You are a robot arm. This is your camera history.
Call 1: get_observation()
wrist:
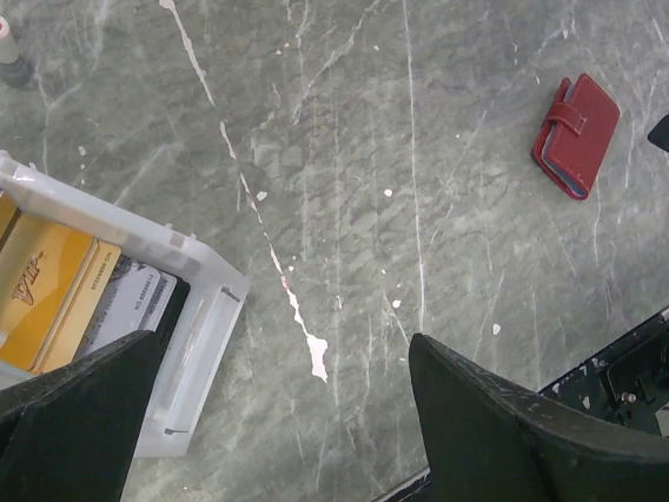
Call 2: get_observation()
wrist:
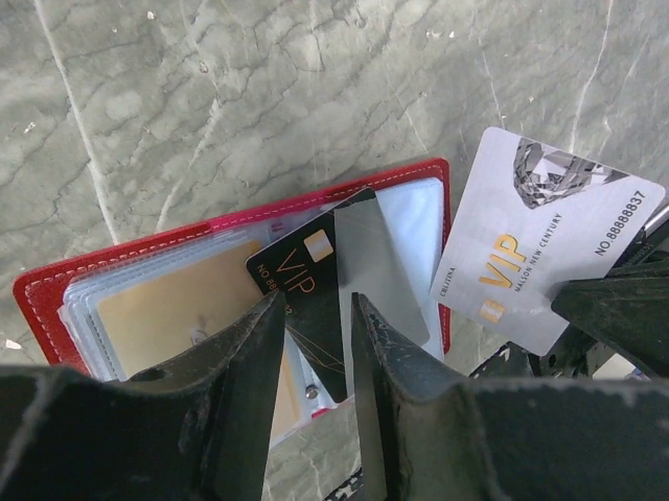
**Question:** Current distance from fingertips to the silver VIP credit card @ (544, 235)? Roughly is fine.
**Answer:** 8 cm

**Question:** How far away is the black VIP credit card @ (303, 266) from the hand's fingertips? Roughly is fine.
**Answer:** 2 cm

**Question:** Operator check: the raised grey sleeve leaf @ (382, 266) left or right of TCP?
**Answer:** right

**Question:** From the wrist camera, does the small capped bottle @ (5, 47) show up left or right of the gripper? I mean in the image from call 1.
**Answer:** left

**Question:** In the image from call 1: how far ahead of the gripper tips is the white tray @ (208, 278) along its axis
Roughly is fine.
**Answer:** 10 cm

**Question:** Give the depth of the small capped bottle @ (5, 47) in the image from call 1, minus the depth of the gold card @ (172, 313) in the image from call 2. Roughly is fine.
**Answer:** 13 cm

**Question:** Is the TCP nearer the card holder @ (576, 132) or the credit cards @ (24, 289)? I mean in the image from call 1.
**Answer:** the credit cards

